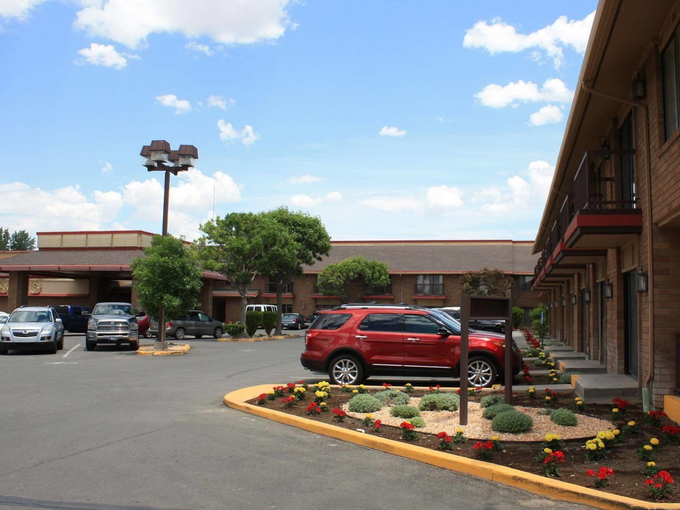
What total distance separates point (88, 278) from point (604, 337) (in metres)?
39.1

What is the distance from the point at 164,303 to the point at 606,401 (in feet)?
59.3

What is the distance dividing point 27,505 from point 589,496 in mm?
4852

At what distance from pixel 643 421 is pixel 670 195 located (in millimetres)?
3116

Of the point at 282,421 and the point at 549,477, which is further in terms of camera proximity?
the point at 282,421

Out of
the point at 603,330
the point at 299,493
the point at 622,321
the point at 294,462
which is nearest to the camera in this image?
the point at 299,493

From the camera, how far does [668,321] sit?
9.45m

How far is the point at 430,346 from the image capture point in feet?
45.0

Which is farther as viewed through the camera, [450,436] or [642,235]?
[642,235]

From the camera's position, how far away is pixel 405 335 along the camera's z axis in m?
13.8

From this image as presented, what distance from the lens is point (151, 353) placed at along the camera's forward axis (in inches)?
961

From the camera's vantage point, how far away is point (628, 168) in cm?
1309

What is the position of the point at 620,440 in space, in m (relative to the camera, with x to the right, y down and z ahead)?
(3.39, 2.24, 7.95)

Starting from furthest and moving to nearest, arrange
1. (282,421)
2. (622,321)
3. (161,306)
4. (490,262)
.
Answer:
(490,262), (161,306), (622,321), (282,421)

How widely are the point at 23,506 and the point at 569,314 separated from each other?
24.0 metres

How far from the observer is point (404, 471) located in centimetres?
713

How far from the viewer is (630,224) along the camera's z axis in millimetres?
10497

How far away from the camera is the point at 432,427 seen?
905cm

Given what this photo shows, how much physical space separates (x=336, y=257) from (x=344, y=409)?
173 feet

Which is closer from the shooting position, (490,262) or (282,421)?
(282,421)

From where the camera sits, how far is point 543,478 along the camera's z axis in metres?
6.33

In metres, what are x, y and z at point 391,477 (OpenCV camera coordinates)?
(0.53, 2.28, 6.83)

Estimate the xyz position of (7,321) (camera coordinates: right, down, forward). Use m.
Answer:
(-11.74, 2.35, 24.32)
